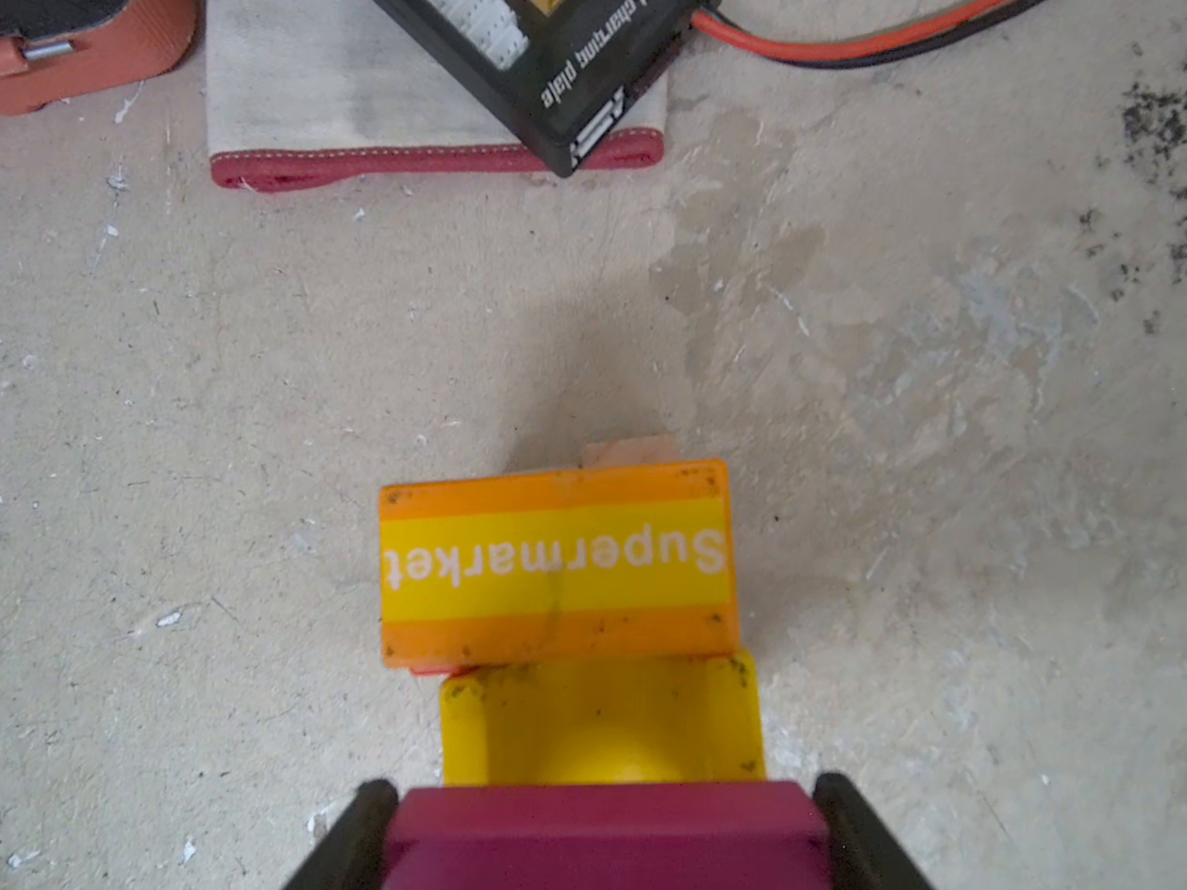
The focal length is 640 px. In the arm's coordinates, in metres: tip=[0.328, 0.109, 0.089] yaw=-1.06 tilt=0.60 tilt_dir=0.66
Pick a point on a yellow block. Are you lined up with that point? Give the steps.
Yellow block: at (655, 716)
Where the gripper would land if lowered vertically: (586, 821)
Gap right in the image ≈ 0.011 m
Gap up in the image ≈ 0.009 m
Image right, in the arm's axes = (cos(yaw), sin(yaw)) = (cos(-1.06), sin(-1.06)) = (0.489, -0.872)
Image up, in the arm's axes = (-sin(yaw), cos(yaw)) = (0.872, 0.489)
Move = gap right × image right + gap up × image up = 0.011 × (0.489, -0.872) + 0.009 × (0.872, 0.489) = (0.013, -0.005) m
New position = tip + move = (0.328, 0.109) + (0.013, -0.005) = (0.341, 0.104) m
Length of the move = √(0.013² + (-0.005)²) = 0.014 m
Lined up (within 0.02 m)? 0.014 < 0.02, so yes
